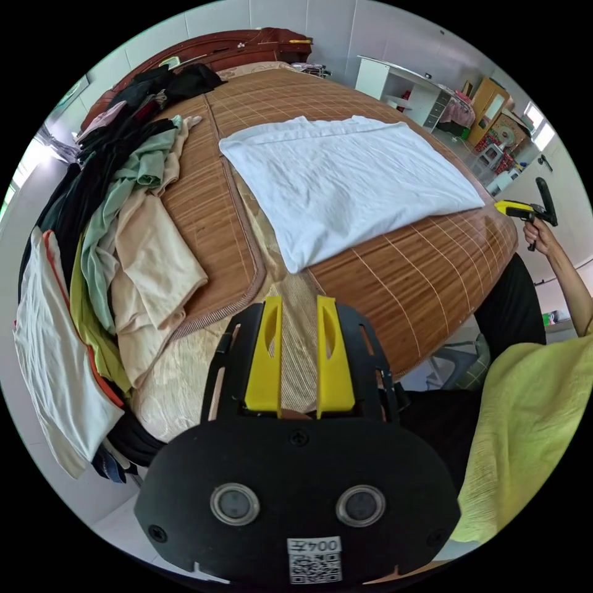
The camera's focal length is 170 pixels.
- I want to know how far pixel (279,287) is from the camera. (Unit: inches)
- Close to 8.5 in.
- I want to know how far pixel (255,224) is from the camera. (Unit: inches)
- Close to 9.7 in.
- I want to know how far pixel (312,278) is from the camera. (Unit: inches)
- Close to 8.7 in.
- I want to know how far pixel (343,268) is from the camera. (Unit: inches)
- Close to 8.9 in.
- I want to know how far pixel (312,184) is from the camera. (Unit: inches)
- Close to 9.9 in.
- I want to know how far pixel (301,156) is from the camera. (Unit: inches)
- Close to 10.6 in.
